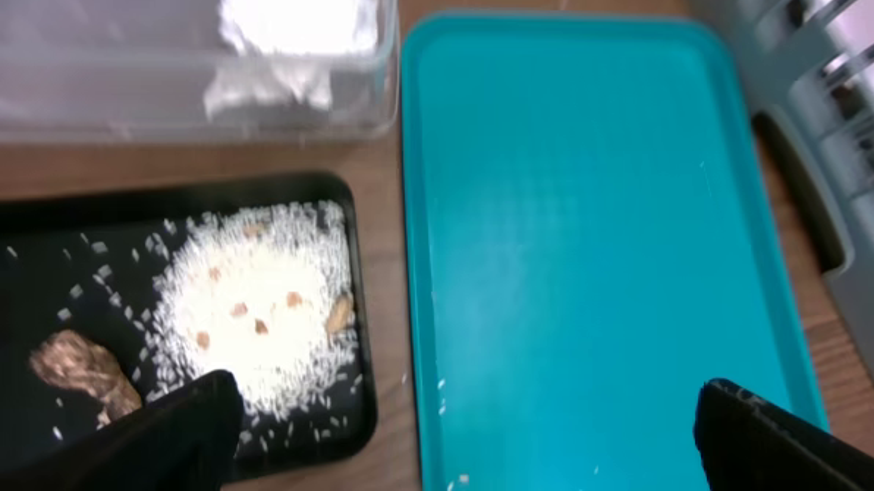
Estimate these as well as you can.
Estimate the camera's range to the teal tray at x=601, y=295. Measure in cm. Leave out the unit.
36.9
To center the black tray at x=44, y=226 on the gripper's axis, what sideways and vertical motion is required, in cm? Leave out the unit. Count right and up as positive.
[-28.4, -6.5]
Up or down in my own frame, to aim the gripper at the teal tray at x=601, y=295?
down
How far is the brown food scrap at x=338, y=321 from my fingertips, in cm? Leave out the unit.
25.4
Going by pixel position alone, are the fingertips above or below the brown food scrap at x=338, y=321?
below
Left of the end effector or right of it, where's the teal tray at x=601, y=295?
right
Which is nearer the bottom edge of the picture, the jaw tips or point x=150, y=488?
point x=150, y=488
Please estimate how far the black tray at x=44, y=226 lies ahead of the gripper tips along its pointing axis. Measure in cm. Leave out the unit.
21.2
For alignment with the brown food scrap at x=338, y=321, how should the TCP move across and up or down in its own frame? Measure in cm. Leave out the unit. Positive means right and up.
[-9.2, -13.1]
